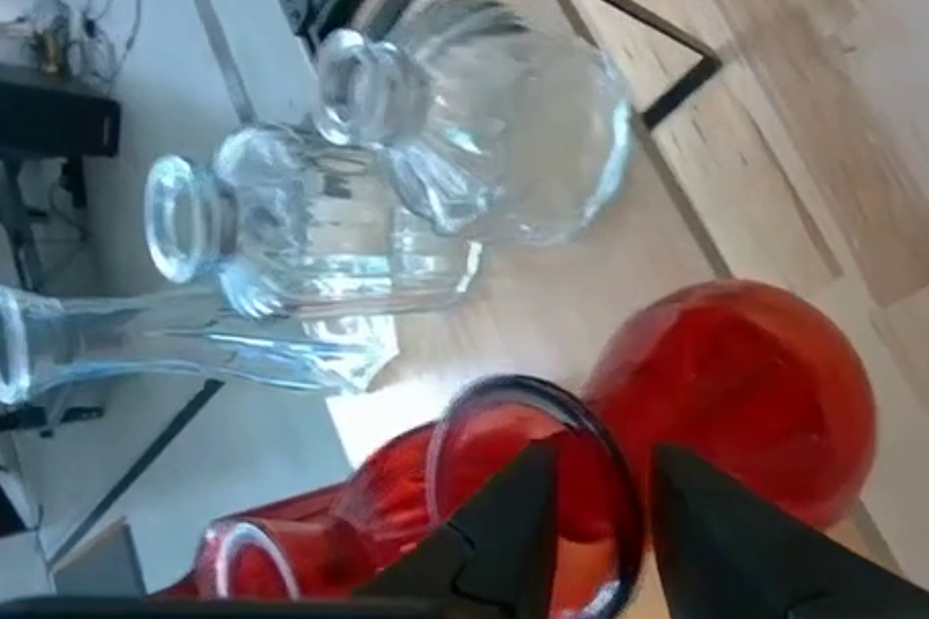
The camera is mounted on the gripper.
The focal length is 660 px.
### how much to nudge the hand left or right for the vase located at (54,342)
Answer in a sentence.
The lateral shift required before the jaws line up with the vase located at (54,342) is 6.4 inches left.

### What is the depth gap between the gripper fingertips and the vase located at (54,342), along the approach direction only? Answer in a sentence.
Along the gripper's pointing direction, the vase located at (54,342) lies ahead of the fingertips by 3.7 inches.

